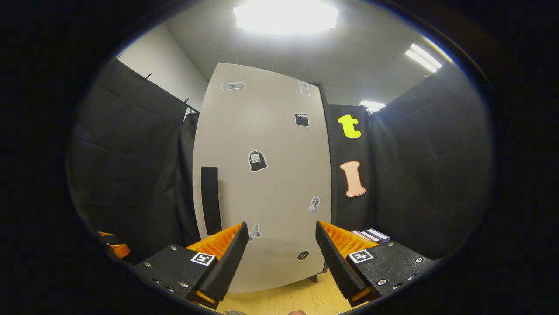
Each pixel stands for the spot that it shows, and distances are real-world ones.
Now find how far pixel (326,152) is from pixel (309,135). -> roughly 6.9 cm
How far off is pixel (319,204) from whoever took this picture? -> roughly 32.9 cm
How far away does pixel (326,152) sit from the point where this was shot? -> roughly 36.2 cm
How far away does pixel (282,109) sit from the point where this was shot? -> roughly 33.1 cm
